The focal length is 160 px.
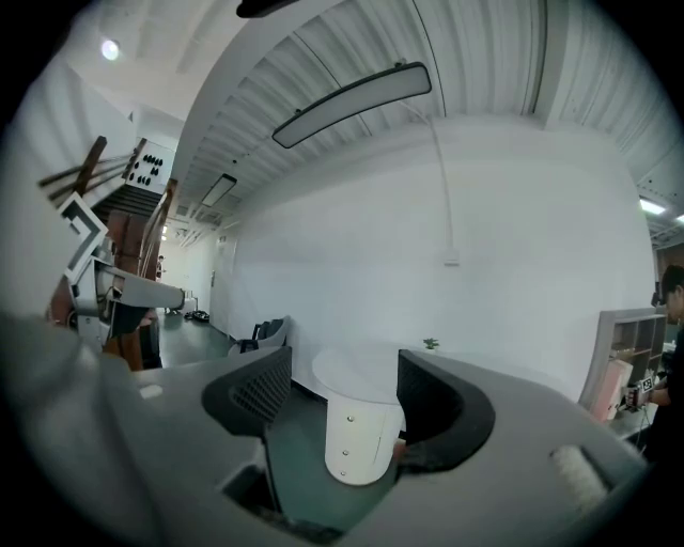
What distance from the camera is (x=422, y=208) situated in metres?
0.939

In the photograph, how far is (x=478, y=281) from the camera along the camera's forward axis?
0.749 metres

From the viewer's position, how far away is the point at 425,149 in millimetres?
942

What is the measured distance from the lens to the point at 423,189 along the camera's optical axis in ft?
3.086

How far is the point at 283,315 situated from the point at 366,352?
0.870 meters

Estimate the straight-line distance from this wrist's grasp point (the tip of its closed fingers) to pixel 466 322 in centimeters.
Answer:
95.8

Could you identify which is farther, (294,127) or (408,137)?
(408,137)

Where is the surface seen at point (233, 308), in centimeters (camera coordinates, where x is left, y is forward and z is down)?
(164.8, 201.1, 51.3)

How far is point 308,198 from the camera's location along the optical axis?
57.31 inches

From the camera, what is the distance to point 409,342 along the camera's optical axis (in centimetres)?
90.1

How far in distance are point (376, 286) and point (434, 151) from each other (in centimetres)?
106.5

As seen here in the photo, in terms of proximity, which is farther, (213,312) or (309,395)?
(213,312)

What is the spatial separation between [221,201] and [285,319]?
239.0 centimetres

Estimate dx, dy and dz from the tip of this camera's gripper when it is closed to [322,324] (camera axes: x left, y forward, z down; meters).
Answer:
(0.196, 1.127, 0.356)

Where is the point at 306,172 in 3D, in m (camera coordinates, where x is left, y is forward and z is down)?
(0.445, 1.532, -1.073)

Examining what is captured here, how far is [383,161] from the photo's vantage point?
1.105 metres

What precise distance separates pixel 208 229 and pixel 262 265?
2583 mm

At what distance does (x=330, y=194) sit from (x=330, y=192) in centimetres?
2.3

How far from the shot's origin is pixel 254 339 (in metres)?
1.351

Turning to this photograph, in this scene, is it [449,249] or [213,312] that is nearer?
[449,249]

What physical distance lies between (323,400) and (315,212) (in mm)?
1664

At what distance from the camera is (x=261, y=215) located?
186.7 centimetres

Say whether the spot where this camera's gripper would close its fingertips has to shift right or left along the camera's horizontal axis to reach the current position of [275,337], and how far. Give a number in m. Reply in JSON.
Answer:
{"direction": "left", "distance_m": 0.554}

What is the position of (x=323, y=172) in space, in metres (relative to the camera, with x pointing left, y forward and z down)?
(0.237, 1.402, -0.970)

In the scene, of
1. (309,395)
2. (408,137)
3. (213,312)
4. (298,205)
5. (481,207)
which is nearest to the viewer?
(481,207)

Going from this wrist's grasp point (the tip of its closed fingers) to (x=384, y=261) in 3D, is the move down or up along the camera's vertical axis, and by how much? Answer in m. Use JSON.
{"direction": "up", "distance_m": 0.128}

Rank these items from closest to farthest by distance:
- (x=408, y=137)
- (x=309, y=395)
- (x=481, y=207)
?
(x=481, y=207), (x=408, y=137), (x=309, y=395)
